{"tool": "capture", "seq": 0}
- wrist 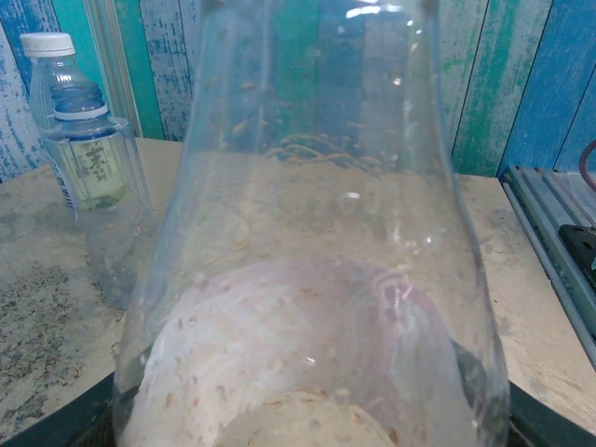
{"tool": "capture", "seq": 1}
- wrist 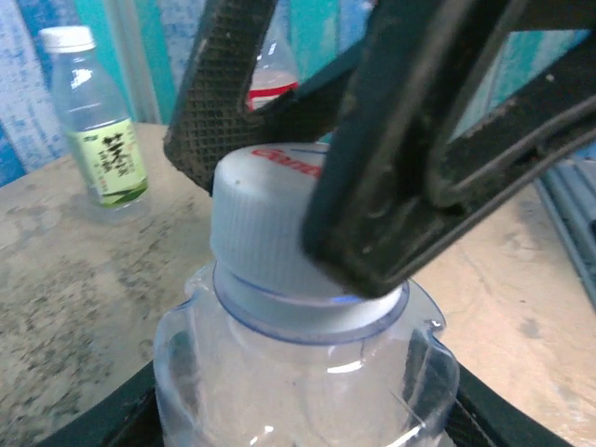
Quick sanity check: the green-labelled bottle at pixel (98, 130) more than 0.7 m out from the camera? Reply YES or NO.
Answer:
NO
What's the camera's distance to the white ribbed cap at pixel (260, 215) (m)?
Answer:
Maybe 0.056 m.
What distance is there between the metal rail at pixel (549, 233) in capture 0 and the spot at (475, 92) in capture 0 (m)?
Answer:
Somewhere around 0.259 m.
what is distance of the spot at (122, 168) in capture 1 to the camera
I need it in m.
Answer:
0.388 m, roughly.
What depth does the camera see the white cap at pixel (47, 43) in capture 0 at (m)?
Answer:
The white cap at pixel (47, 43) in capture 0 sits about 0.321 m away.
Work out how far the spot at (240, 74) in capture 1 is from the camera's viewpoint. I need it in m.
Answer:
0.061 m.
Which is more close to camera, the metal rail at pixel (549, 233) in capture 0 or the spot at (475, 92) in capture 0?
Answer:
The metal rail at pixel (549, 233) in capture 0.
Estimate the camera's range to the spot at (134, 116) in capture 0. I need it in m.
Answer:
Roughly 0.742 m.
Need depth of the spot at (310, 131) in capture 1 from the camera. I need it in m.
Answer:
Looks like 0.078 m.
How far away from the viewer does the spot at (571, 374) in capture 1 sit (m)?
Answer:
Roughly 0.266 m.
